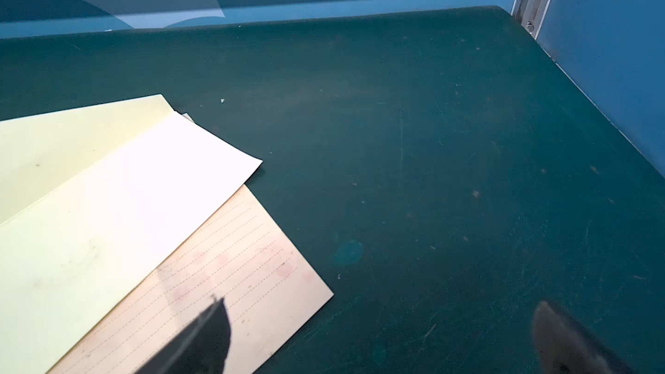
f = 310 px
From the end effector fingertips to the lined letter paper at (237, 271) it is 128 millimetres.
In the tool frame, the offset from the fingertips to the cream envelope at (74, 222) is 203 millimetres to the left, 49 millimetres down and 102 millimetres forward.
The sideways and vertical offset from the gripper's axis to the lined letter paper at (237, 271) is 85 millimetres to the left and 61 millimetres down.
